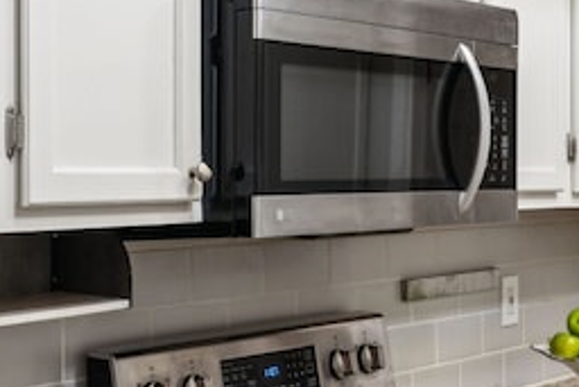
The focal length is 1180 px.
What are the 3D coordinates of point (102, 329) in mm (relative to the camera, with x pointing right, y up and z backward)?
(-308, -223, -1940)

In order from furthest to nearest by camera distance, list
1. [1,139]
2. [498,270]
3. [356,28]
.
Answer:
[498,270] > [356,28] > [1,139]

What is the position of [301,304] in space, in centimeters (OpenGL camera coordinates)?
(2, -22, -234)

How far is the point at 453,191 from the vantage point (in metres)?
2.04

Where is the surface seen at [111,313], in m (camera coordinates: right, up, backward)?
(-0.29, -0.20, -1.95)

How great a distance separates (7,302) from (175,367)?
13.1 inches

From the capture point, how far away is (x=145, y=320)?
2022 mm

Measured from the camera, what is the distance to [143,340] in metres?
2.01

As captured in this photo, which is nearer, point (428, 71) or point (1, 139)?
point (1, 139)

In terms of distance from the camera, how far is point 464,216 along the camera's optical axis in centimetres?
206

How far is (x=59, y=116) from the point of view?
4.86 feet

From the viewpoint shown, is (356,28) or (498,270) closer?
(356,28)

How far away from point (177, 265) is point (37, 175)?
0.66m

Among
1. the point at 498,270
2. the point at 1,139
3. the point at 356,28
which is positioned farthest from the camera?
the point at 498,270

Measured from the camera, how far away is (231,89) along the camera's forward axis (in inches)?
65.6

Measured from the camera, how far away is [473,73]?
2.00 m

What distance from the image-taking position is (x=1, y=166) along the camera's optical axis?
1415mm

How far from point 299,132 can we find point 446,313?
44.3 inches

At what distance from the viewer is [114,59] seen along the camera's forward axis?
1.55 m

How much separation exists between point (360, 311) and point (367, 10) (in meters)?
0.84

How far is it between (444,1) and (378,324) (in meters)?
0.69

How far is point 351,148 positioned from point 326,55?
152mm
